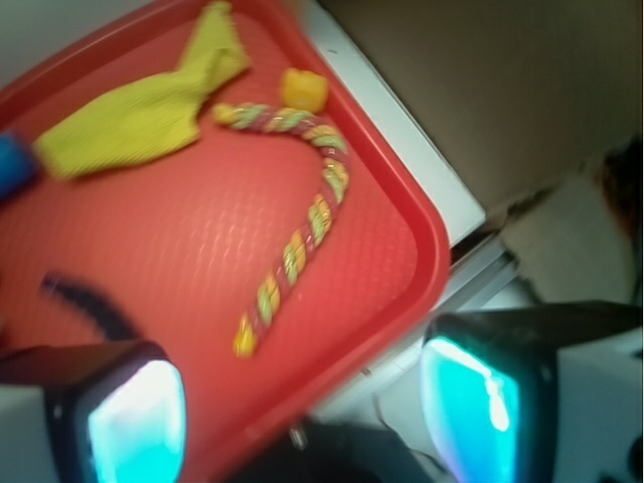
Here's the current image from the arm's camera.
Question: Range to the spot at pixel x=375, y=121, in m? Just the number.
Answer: 0.257

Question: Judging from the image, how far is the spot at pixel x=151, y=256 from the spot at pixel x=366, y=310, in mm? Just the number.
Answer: 151

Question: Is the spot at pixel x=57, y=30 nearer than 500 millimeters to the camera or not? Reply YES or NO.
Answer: YES

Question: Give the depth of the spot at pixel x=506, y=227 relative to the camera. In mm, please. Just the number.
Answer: 243

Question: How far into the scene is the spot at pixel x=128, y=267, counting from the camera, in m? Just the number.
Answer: 0.218

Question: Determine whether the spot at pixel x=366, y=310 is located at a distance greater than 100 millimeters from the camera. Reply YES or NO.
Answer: YES

